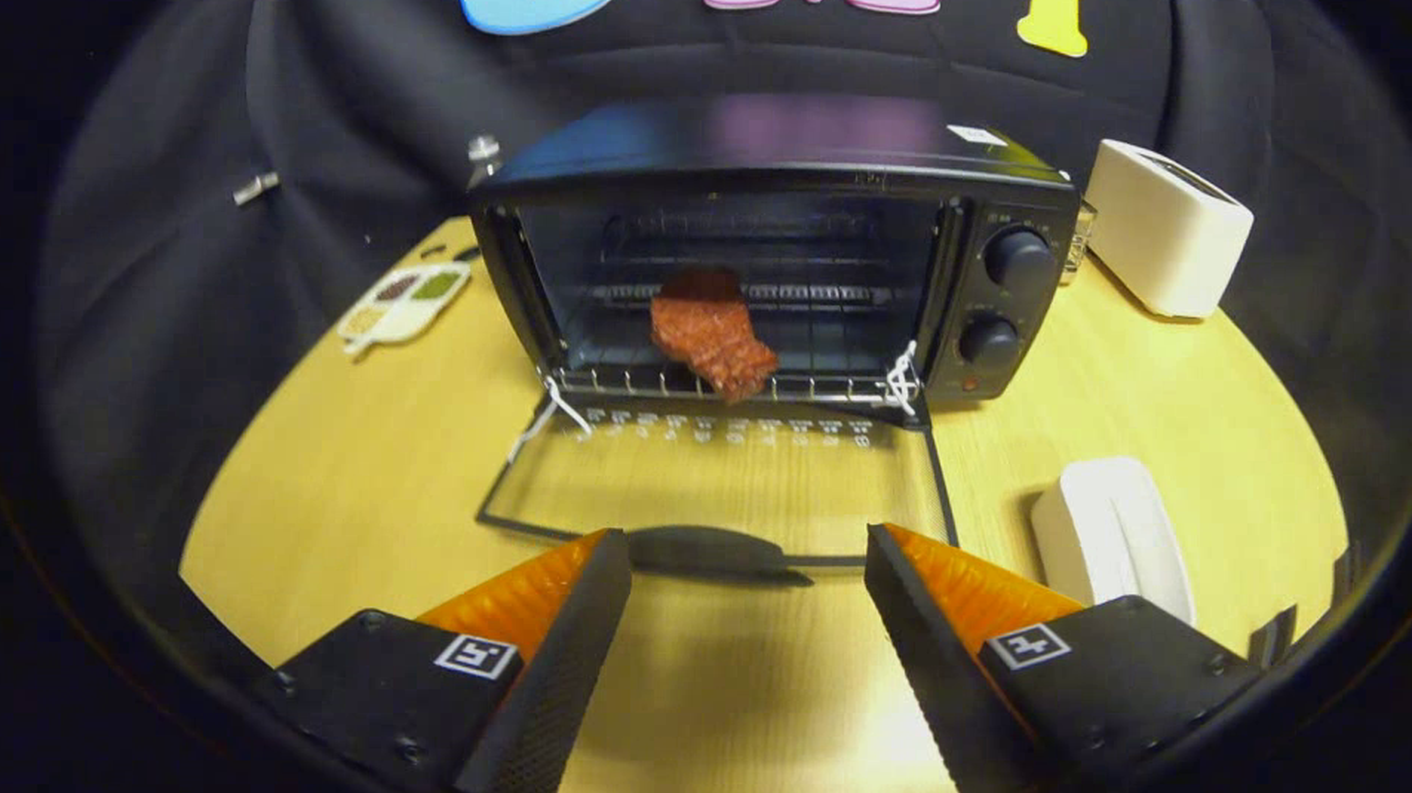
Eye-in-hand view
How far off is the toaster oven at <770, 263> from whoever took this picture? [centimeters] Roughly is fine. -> Roughly 40cm from the viewpoint.
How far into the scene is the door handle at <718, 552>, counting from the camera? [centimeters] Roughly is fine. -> It's roughly 24cm from the lens.
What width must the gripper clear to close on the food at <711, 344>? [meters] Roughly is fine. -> roughly 0.05m
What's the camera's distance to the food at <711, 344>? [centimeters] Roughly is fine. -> 27cm, roughly.
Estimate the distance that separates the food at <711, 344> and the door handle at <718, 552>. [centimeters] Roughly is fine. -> Around 13cm.
